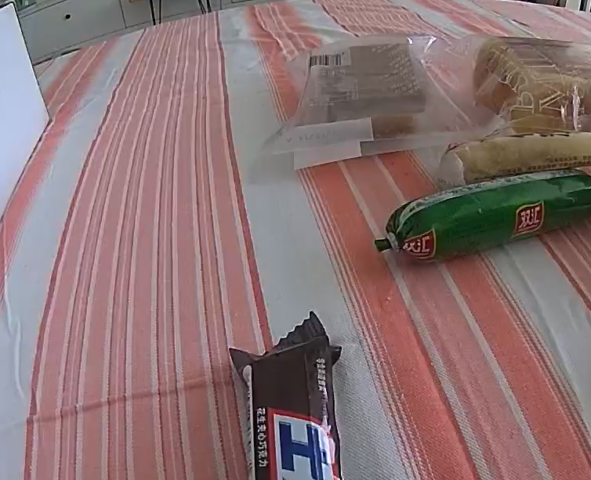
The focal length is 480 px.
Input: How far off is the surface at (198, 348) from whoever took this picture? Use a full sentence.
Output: The camera sees the surface at (198, 348) at a depth of 14.5 cm.
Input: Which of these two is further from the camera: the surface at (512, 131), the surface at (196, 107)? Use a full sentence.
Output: Between the surface at (512, 131) and the surface at (196, 107), the object deeper in the scene is the surface at (196, 107).
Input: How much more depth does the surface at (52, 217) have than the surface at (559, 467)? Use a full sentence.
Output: The depth offset of the surface at (52, 217) relative to the surface at (559, 467) is 11.6 cm.
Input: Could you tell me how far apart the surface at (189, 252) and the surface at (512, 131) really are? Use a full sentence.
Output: A string stretched from the surface at (189, 252) to the surface at (512, 131) would measure 13.8 cm.
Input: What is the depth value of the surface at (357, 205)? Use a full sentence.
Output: Measured from the camera, the surface at (357, 205) is 19.4 cm away.
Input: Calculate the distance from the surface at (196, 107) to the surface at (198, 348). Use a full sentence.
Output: From the surface at (196, 107) to the surface at (198, 348) it is 18.9 cm.
